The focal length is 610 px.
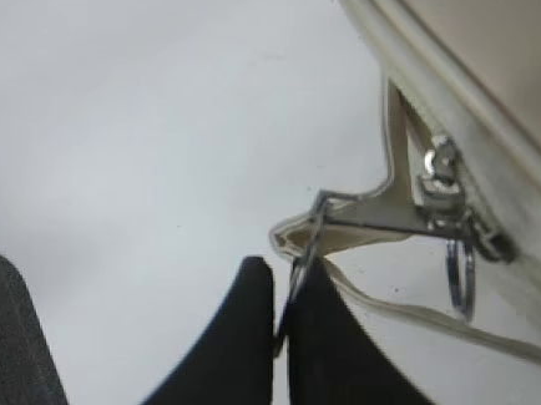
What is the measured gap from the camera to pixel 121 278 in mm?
211

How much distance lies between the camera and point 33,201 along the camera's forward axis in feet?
0.779

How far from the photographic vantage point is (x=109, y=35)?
0.248 m

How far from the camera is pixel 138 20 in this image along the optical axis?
244 mm

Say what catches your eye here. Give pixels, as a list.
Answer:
- zipper track (484, 141)

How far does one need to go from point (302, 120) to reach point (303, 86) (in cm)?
1.3

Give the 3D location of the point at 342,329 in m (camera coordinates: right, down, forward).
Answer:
(0.011, 0.019, 0.091)

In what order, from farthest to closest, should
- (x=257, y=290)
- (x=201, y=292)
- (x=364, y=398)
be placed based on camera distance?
(x=201, y=292)
(x=257, y=290)
(x=364, y=398)

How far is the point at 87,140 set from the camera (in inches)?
9.31

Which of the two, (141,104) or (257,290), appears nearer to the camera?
(257,290)

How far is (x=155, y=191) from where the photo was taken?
0.216 metres

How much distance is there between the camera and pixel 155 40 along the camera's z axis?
238 millimetres

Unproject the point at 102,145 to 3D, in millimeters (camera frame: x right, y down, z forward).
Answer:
(-63, -22, 233)

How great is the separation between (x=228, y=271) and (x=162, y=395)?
0.397 ft

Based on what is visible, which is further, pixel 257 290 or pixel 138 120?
pixel 138 120

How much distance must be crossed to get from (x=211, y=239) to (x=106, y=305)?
0.140ft

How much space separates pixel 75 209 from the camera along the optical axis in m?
0.228

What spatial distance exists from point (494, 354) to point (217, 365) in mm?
107
